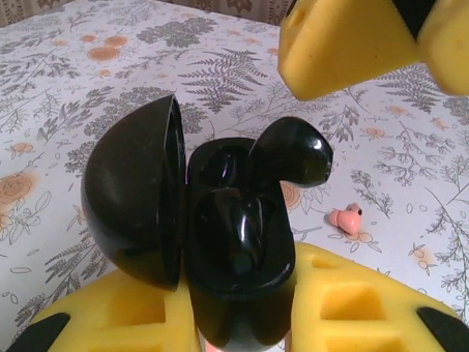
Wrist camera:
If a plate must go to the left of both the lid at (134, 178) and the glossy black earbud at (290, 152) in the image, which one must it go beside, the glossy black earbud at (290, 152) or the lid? The lid.
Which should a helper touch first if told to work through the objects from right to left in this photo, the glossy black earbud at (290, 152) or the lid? The glossy black earbud.
